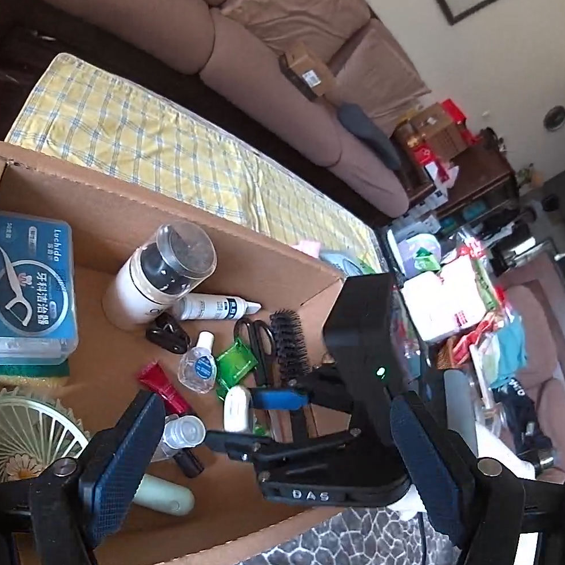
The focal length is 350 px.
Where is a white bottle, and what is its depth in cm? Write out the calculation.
Location: (195, 366)
Endpoints: (179, 362), (215, 362)
Size in the image = 215 − 179 = 36 px
Physical size ≈ 3.1 cm
Distance = focal length × physical size / size in the image = 350 × 3.1 / 36 = 30.1 cm
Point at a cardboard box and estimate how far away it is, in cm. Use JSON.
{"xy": [110, 214], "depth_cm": 21.4}
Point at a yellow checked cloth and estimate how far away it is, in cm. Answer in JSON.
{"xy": [87, 116], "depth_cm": 32.0}
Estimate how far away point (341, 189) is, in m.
1.405
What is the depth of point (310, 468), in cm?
17.1
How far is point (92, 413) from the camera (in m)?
0.214
